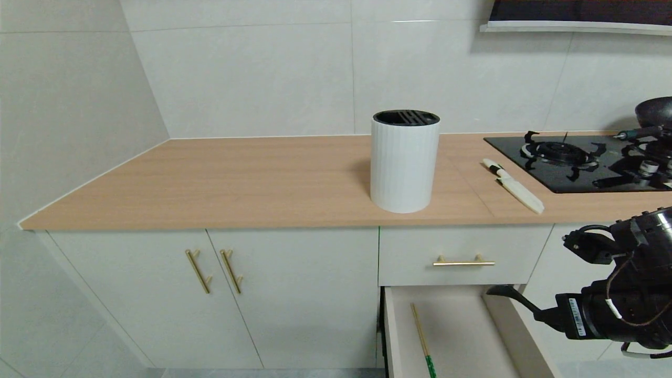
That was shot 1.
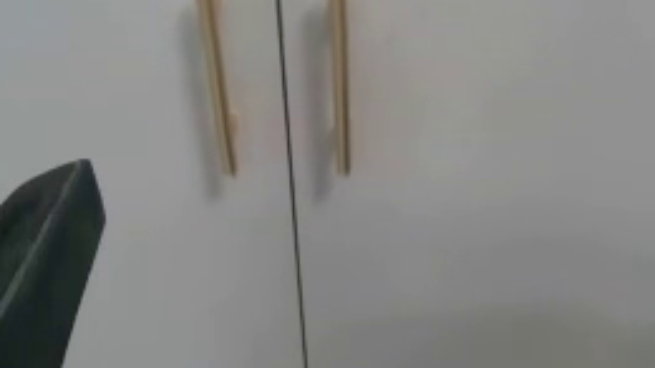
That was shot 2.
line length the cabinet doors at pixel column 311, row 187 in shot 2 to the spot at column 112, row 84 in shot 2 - 0.17 meters.
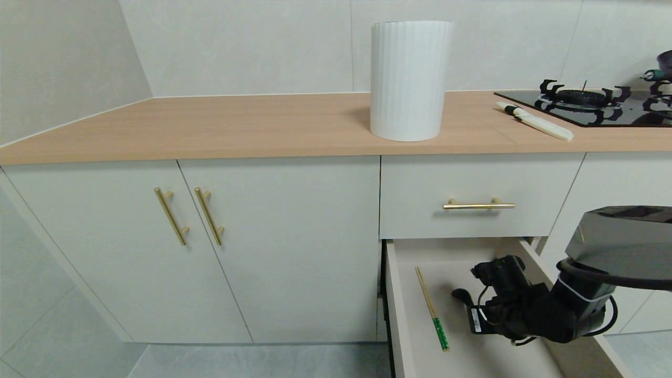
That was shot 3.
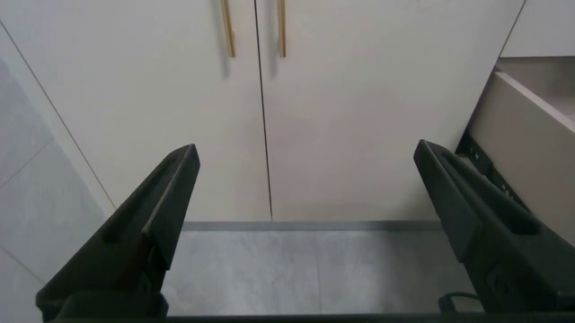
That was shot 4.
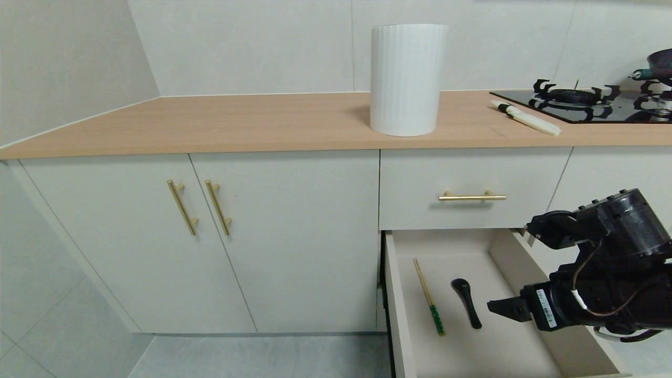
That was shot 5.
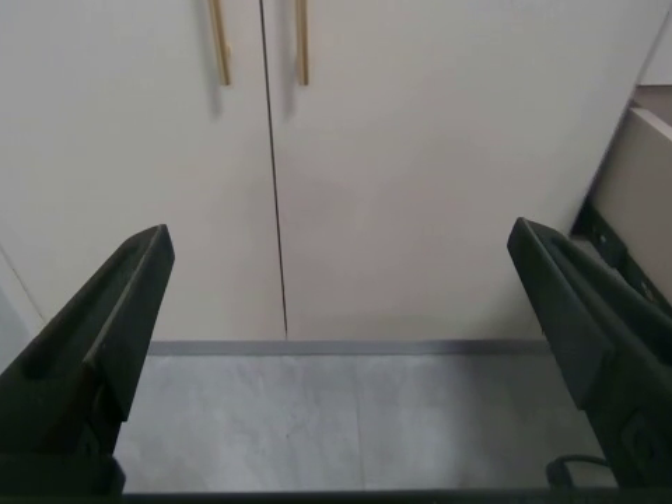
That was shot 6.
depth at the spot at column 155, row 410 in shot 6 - 0.81 meters.
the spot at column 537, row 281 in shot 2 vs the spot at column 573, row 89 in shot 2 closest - The spot at column 573, row 89 in shot 2.
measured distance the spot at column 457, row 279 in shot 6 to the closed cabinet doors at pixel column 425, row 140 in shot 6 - 0.25 meters.
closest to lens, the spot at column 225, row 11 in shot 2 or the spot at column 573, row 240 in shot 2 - The spot at column 225, row 11 in shot 2.
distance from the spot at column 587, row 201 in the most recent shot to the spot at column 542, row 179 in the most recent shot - 0.10 meters.
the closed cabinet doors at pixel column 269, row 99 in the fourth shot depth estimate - 0.55 meters.
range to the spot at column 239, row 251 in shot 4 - 0.86 meters.
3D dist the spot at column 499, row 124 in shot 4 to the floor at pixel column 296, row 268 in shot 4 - 0.60 meters.
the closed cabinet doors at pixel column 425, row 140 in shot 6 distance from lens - 0.56 meters.
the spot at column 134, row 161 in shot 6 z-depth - 0.55 meters.
